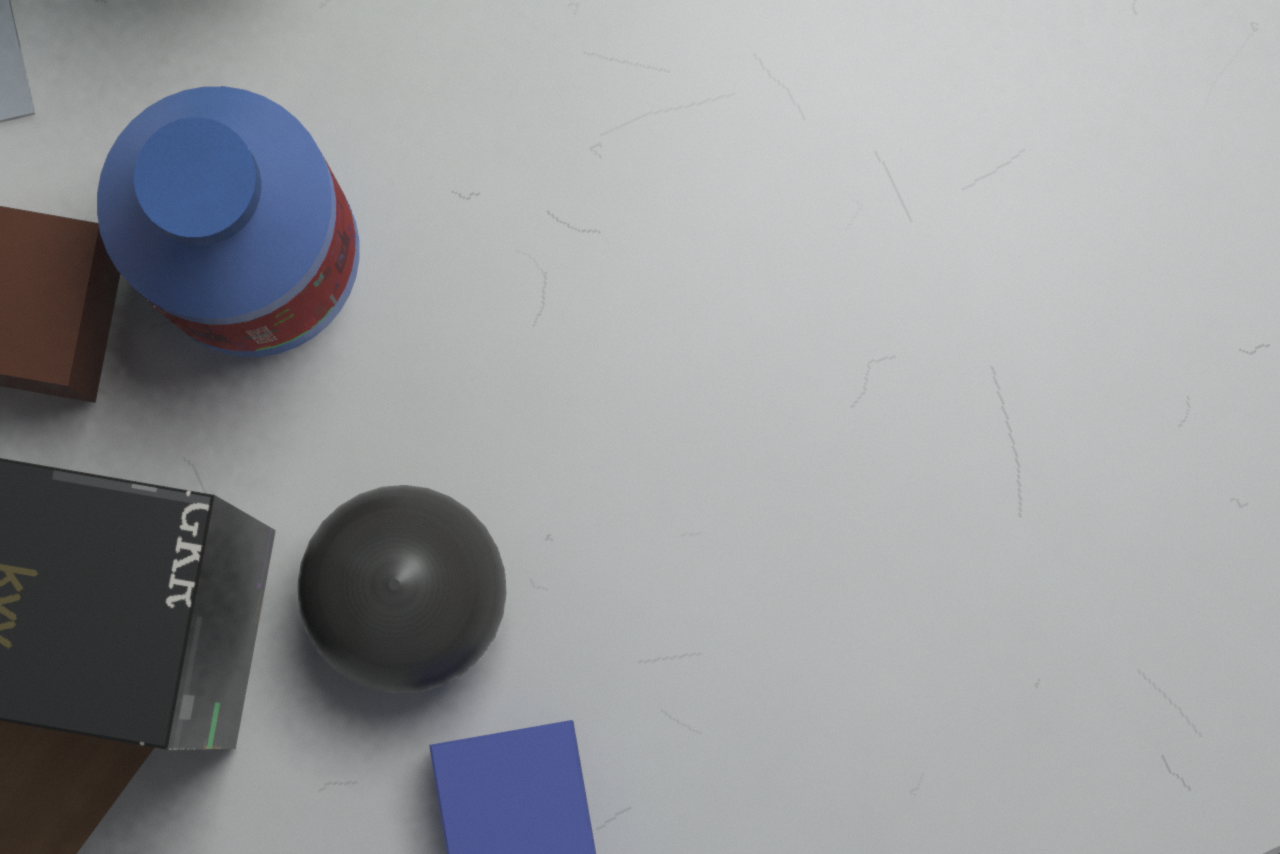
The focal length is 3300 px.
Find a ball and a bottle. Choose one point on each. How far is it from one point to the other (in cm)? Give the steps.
Ball: at (401, 589), depth ≈ 86.9 cm
Bottle: at (229, 221), depth ≈ 81.2 cm
Gap in the image plane ≈ 10.1 cm
Depth gap = 86.9 − 81.2 = 5.7 cm
Straight-line distance = √(gap in the image plane² + depth gap²) = √(10.1² + 5.7²) = 11.6 cm
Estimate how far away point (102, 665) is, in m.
0.789
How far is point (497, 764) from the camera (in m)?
0.892
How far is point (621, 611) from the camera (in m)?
0.925
